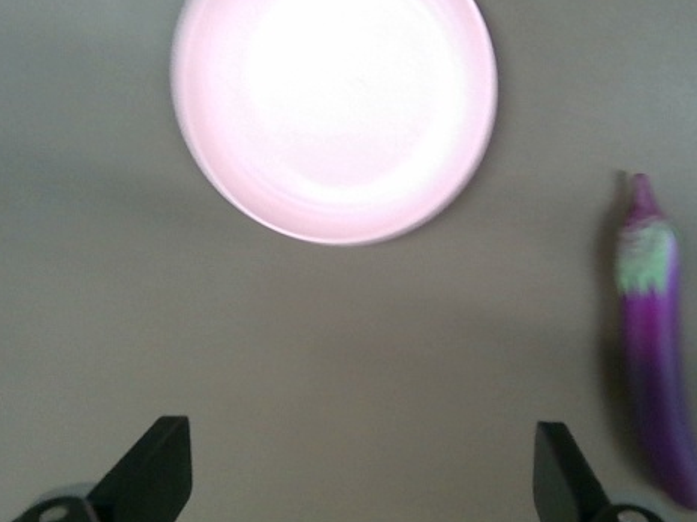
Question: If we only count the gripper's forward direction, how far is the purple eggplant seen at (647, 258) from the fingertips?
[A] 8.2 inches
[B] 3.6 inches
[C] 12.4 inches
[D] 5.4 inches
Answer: [A]

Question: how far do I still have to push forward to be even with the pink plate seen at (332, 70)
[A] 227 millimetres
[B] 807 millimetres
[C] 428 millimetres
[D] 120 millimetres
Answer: [A]

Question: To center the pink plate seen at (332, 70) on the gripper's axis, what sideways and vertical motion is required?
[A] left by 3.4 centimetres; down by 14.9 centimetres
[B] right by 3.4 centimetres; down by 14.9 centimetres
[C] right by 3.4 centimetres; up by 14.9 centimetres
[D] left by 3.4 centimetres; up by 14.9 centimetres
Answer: [D]

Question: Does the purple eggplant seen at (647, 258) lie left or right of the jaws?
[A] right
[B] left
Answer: [A]

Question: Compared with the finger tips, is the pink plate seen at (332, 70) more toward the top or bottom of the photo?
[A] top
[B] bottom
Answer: [A]

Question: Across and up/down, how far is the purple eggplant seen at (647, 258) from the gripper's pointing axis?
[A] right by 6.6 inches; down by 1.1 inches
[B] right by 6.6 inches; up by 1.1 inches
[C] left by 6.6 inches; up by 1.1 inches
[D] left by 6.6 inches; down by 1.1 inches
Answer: [B]

